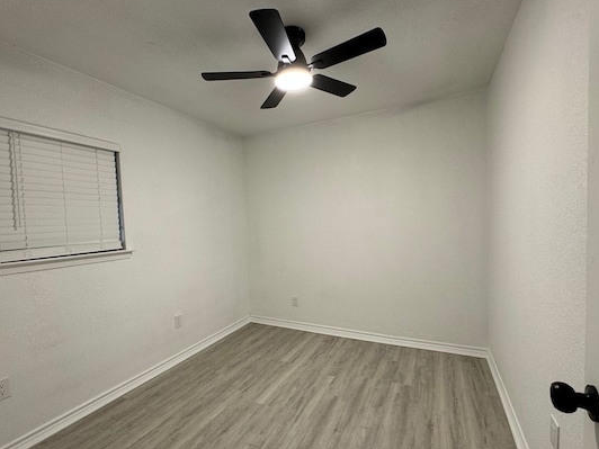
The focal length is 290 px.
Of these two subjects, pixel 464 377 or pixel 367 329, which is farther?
pixel 367 329

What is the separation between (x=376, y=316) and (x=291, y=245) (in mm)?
1270

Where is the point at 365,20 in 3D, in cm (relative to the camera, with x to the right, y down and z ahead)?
(36, -114, 170)

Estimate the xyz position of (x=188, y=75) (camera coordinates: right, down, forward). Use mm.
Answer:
(-834, -1104, 2183)

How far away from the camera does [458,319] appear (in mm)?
2830

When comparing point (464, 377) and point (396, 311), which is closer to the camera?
point (464, 377)

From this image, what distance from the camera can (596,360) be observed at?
1.95 ft

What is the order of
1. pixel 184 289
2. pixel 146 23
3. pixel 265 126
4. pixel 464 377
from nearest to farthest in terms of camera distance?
1. pixel 146 23
2. pixel 464 377
3. pixel 184 289
4. pixel 265 126

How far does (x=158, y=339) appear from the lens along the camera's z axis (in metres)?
2.55

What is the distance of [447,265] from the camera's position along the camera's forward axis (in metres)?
2.86

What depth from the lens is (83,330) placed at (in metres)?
2.01

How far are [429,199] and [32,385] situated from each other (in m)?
3.41

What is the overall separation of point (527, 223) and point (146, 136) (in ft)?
9.26

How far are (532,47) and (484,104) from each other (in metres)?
1.36

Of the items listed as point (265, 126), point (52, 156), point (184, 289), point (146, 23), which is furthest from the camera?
point (265, 126)

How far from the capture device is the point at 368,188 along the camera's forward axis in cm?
317

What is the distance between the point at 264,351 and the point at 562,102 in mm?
2832

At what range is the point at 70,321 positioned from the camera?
76.2 inches

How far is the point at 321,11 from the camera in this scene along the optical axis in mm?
1611

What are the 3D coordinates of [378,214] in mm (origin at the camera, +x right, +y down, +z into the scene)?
(827, -99, 3123)

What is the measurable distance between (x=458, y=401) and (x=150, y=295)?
2.57 m

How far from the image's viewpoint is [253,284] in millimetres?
3828

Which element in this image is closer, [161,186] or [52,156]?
[52,156]
